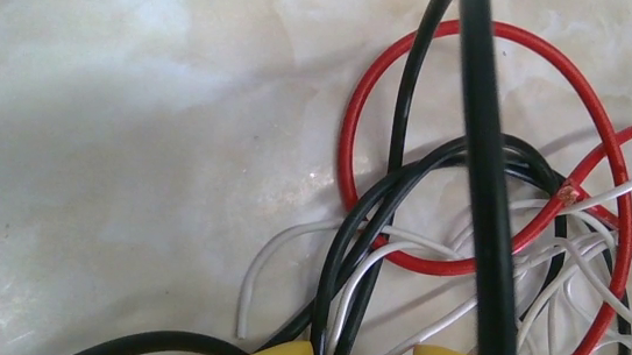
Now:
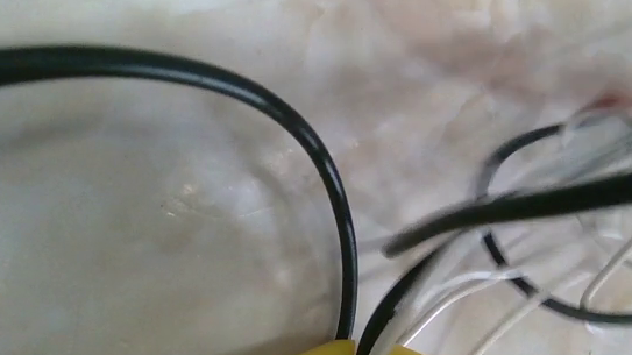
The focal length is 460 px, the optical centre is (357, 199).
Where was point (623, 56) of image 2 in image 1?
[628, 97]
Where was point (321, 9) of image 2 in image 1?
[315, 90]
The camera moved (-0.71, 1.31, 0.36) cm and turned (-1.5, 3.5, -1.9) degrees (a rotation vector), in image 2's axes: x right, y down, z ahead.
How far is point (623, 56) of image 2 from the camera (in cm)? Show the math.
Match in image 1: (628, 97)
Lens distortion: small
With the camera's turn undone = (628, 97) rotated by (1.5, -3.5, 1.9) degrees = (596, 96)
Disparity in y = 96 - 56 = 40 px
Pixels from centre = 96 - 199 = -103 px
Depth = (focal length · move down - pixels from centre · move ahead) / disparity = (460 · 1.31 - (-103) · 0.36) / 40 = (602.6 - (-37.08)) / 40 = 639.68 / 40 = 16.0 cm
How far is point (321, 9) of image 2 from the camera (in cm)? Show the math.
Match in image 1: (315, 90)
Lens distortion: small
With the camera's turn undone = (315, 90) rotated by (1.5, -3.5, 1.9) degrees = (290, 75)
Disparity in y = 75 - 9 = 66 px
Pixels from centre = 75 - 199 = -124 px
Depth = (focal length · move down - pixels from centre · move ahead) / disparity = (460 · 1.31 - (-124) · 0.36) / 66 = (602.6 - (-44.64)) / 66 = 647.24 / 66 = 9.8 cm
